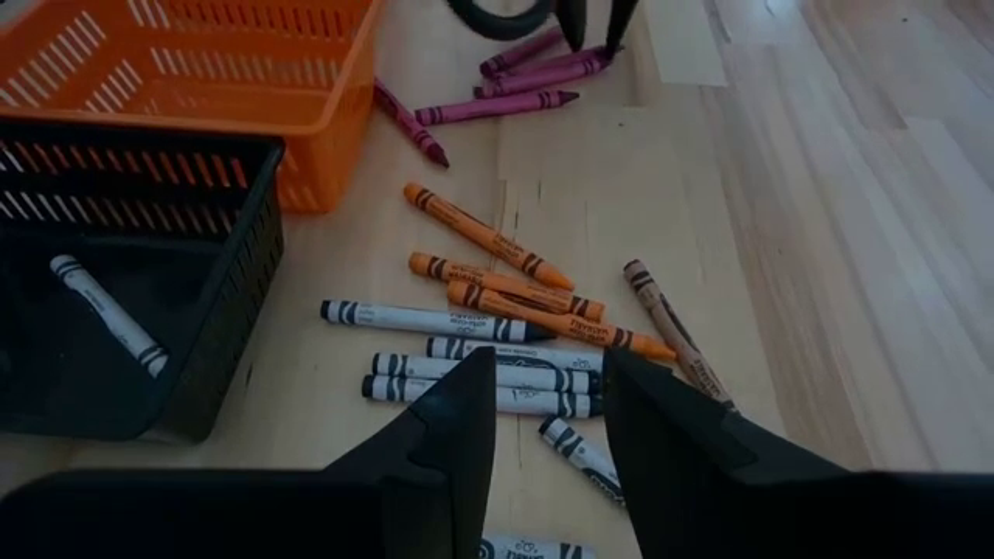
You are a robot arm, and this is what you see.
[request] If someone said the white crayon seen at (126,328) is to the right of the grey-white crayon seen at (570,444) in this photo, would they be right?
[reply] no
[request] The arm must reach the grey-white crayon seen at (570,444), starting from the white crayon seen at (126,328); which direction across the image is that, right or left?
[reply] right
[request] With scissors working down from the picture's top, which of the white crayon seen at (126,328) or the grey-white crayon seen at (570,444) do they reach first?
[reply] the white crayon
